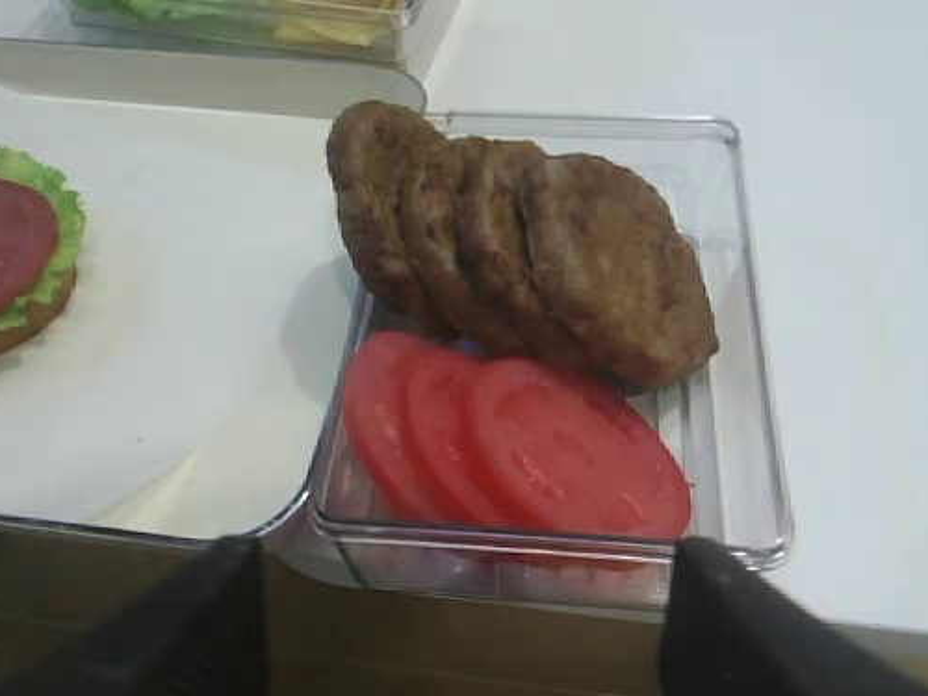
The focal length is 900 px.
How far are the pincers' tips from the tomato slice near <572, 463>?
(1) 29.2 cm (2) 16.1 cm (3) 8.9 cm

2

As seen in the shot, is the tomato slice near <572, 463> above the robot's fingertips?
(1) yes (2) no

1

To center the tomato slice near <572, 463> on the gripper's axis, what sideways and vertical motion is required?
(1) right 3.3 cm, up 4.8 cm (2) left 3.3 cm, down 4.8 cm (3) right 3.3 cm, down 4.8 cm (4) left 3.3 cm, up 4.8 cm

3

